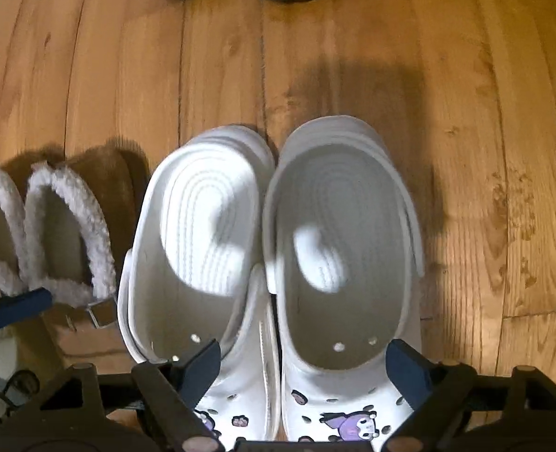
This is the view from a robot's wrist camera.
Please tell me the depth of the surface at (489, 316) as seen from the camera. In mm, please.

252 mm

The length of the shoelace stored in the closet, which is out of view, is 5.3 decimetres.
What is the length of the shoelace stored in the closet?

The shoelace is 5.3 decimetres long.

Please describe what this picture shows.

The picture shows a pair of white clogs with printed cartoon designs on a wooden floor, beside brown footwear with fleecy lining, with dark gripper parts at the bottom edge.

distance camera the surface at (490, 80)
In mm, please.

243 mm

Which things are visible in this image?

White clogs, brown fleece-lined footwear, a wooden floor and dark gripper parts are visible.

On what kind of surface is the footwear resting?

A wooden plank floor

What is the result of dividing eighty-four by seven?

Twelve

the depth at the wooden floor located at (511, 127)? In mm, please.

243 mm

How do the surface at (33, 204) and the surface at (177, 43) compare, which is closer to the camera?

the surface at (33, 204)

